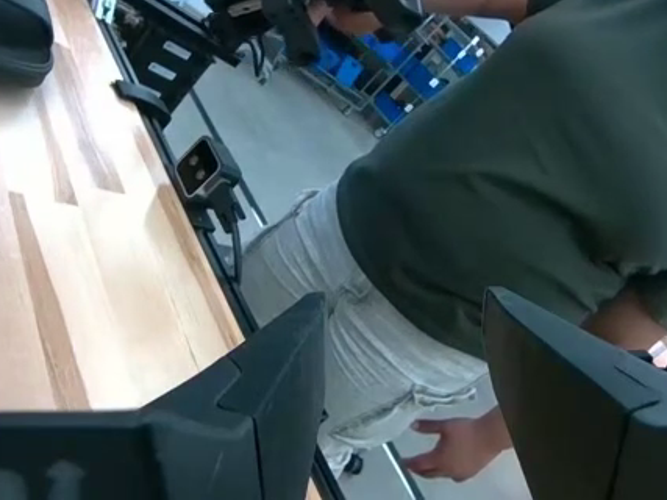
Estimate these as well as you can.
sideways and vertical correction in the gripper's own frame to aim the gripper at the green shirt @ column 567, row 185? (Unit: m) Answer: right by 0.185 m / down by 0.071 m
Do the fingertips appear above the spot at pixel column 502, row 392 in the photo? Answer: yes
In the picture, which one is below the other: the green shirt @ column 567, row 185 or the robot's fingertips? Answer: the robot's fingertips
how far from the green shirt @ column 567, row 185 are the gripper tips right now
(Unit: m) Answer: approximately 0.408 m
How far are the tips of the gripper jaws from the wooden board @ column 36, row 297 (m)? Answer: approximately 0.225 m
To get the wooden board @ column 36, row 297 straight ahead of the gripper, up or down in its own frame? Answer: down
